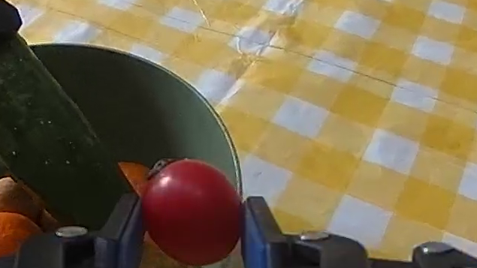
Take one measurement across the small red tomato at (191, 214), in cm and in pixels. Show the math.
Physical span ≈ 2.6 cm
Edges: (191, 160), (191, 264)
Span in pixels = 264 - 160 = 104 px
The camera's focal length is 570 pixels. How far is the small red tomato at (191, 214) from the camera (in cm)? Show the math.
Distance from the camera = focal length × physical span / span in pixels = 570 × 2.6 / 104 = 14.2 cm
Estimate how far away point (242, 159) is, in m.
0.329
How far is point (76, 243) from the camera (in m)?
0.097
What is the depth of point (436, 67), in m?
0.378
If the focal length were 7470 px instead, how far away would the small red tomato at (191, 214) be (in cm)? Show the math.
Distance from the camera = focal length × physical span / span in pixels = 7470 × 2.6 / 104 = 186.8 cm
